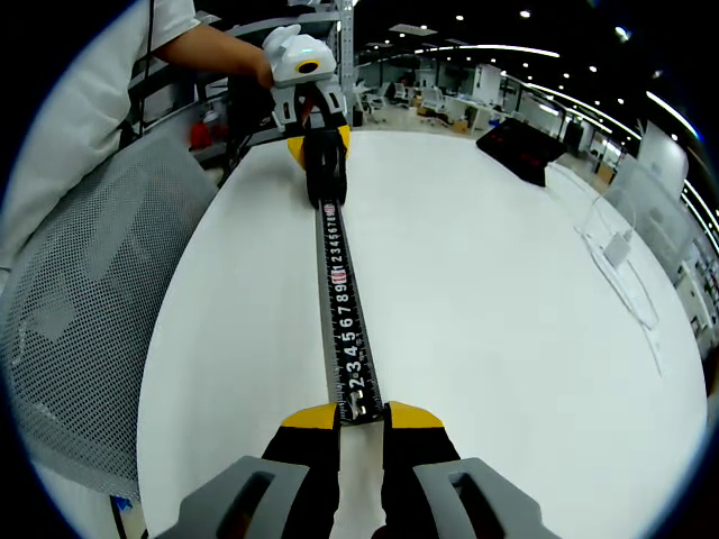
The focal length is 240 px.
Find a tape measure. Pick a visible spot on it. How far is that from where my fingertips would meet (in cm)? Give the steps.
Where the fingertips would meet: at (370, 394), depth ≈ 12.5 cm
Tape measure: at (348, 354), depth ≈ 13.7 cm
Ahead = object depth − fingertip depth = 13.7 − 12.5 = 1.2 cm
Right of the fingertips ≈ -1.3 cm
Down from the fingertips ≈ -2.1 cm
Distance = √(ahead² + right² + down²) = √(1.2² + (-1.3)² + (-2.1)²) = 2.7 cm
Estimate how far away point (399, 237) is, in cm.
22.6
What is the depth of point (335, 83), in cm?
22.5
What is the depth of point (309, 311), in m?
0.170
